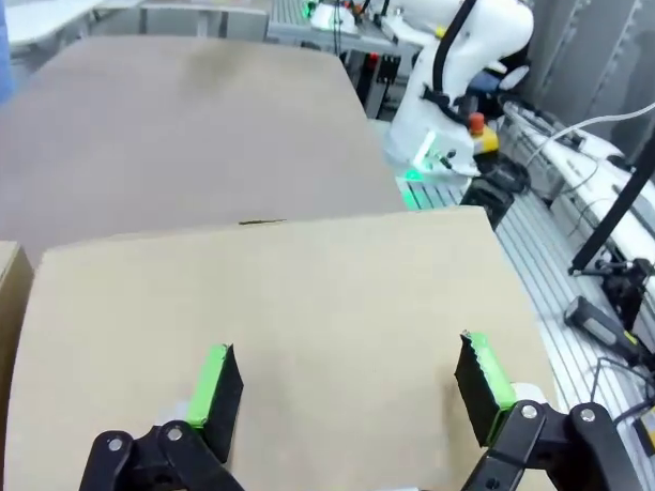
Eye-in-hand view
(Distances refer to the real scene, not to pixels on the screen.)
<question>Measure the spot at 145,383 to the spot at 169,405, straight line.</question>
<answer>They're about 1.4 cm apart.</answer>
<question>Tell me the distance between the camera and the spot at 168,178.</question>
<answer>It's about 37.8 cm away.</answer>
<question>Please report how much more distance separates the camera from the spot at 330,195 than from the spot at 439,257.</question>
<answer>Around 22.0 cm deeper.</answer>
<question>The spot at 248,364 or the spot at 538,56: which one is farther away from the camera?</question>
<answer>The spot at 538,56.</answer>
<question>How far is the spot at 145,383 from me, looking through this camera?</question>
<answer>13.5 cm.</answer>
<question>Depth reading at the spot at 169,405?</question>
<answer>That's 13.1 cm.</answer>
